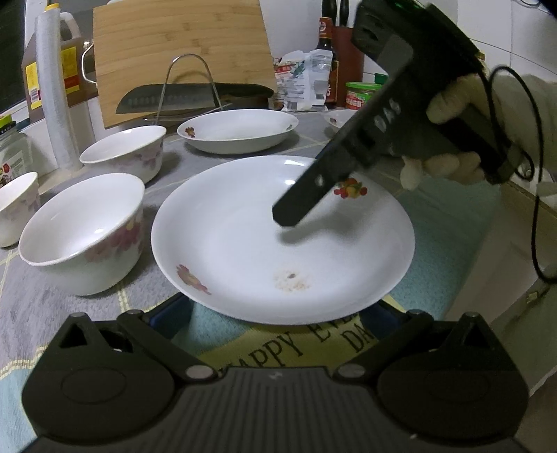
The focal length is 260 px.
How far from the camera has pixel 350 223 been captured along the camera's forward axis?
0.659 ft

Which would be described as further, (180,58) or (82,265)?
(180,58)

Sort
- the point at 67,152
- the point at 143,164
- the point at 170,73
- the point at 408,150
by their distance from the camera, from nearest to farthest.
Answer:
the point at 408,150 < the point at 143,164 < the point at 67,152 < the point at 170,73

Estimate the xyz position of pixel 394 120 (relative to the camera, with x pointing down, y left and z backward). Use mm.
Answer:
(-54, -57, -106)

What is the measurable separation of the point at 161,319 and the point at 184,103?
0.40 metres

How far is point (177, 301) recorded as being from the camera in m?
0.12

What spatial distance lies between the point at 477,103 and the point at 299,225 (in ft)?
0.57

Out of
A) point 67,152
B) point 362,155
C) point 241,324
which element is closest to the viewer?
point 362,155

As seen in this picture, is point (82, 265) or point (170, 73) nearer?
point (82, 265)

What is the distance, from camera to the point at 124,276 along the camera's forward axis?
0.15 metres

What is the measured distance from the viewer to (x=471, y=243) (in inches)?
7.71

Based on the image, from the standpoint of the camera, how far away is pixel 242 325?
139 millimetres

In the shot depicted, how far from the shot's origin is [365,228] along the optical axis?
18.9 cm

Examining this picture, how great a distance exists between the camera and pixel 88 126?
366 mm

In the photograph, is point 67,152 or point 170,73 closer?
point 67,152

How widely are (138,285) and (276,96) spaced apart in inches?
20.23

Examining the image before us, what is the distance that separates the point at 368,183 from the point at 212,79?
1.185 feet

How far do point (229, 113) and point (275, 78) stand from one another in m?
0.15

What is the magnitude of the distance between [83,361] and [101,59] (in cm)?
46.0

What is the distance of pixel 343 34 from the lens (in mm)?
487

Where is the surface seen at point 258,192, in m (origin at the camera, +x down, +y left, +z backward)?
(-0.037, 0.016, -0.234)

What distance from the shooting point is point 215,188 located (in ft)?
0.71

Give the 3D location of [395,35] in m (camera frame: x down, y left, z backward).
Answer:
(-0.127, -0.076, -0.116)
